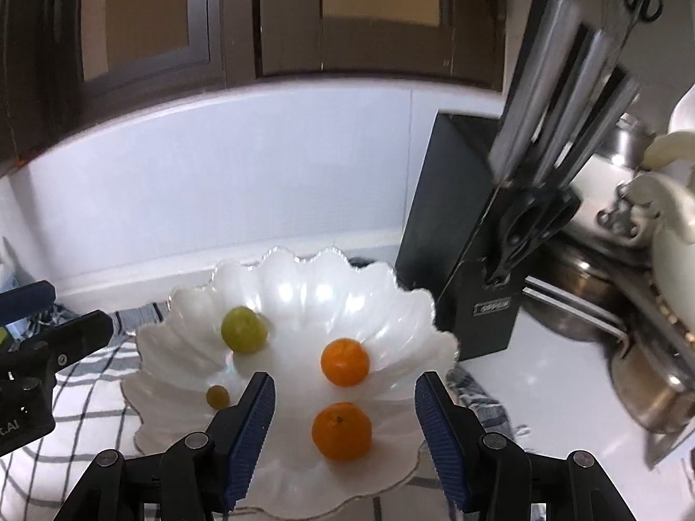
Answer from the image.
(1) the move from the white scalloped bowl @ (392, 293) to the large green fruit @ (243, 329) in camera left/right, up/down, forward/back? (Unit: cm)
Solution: 14.6 cm to the left; 3.5 cm down; 2.4 cm back
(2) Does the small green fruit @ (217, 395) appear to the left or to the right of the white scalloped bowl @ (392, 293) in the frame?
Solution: left
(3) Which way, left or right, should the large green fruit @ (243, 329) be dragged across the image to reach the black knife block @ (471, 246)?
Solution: right
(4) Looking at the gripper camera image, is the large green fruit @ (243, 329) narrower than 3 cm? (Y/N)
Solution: N
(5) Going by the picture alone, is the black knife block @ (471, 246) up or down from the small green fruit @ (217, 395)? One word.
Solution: up
